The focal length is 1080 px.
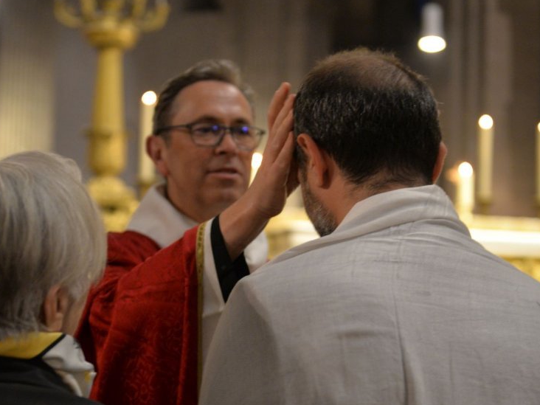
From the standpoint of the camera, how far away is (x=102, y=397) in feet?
6.92

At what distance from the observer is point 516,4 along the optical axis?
15292mm

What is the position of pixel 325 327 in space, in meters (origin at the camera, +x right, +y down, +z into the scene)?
(0.07, 0.16, 1.42)

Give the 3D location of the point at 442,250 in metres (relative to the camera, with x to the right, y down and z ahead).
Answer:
(0.24, 0.07, 1.51)

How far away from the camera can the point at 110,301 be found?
2.33 metres

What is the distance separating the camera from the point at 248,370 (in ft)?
4.80

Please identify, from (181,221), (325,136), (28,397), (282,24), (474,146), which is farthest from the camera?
(282,24)

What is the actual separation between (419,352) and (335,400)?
0.13 m

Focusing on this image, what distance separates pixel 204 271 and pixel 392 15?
24507 millimetres

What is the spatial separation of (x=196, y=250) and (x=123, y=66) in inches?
720

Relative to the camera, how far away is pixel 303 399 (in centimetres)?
141

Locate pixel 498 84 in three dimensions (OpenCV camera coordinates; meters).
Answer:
(3.16, -1.63, 14.96)

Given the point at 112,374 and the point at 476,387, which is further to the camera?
the point at 112,374

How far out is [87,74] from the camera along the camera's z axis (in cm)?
1940

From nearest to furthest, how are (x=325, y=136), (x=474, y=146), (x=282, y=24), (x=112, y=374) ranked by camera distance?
(x=325, y=136) < (x=112, y=374) < (x=474, y=146) < (x=282, y=24)

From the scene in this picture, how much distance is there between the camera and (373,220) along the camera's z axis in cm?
150

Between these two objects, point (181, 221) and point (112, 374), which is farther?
point (181, 221)

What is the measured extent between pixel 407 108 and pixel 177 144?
3.73 ft

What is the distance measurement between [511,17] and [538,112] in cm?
140

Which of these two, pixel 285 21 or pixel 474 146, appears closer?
pixel 474 146

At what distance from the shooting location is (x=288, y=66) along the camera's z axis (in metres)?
18.6

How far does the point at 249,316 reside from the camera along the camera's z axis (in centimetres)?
147

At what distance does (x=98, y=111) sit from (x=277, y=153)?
5.46 metres
